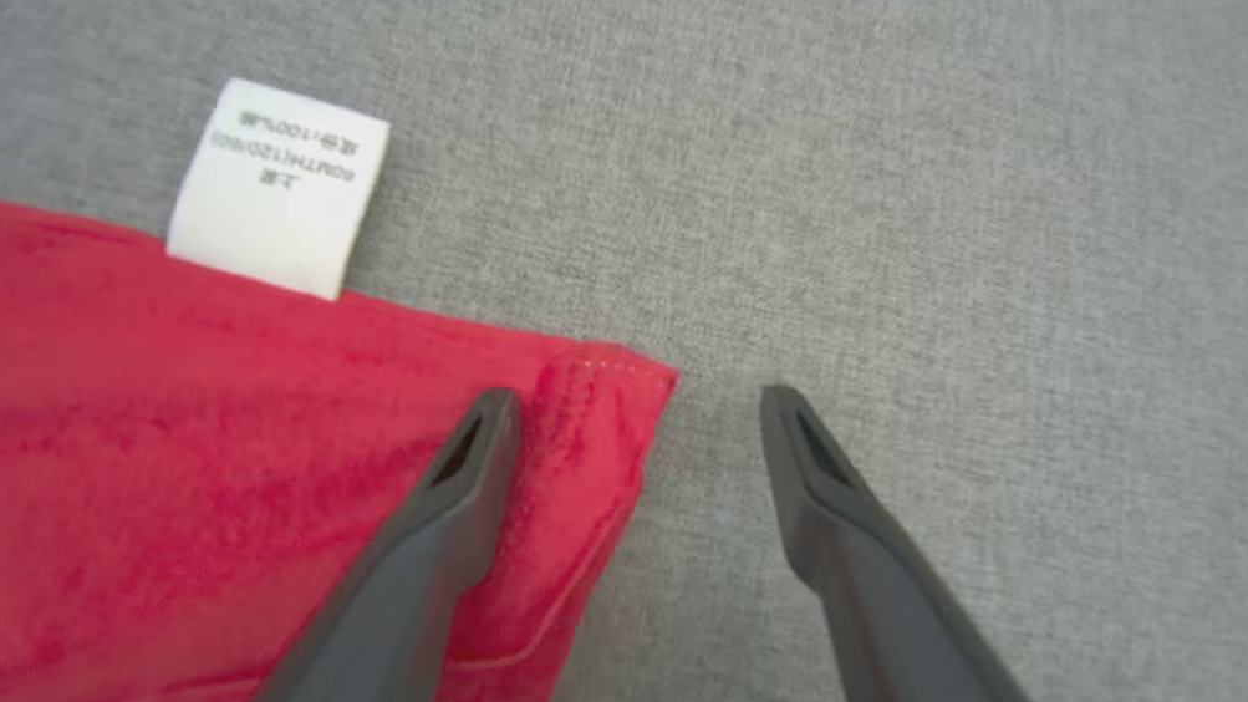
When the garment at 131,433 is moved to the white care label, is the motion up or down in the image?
Up.
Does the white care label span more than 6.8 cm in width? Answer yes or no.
No.
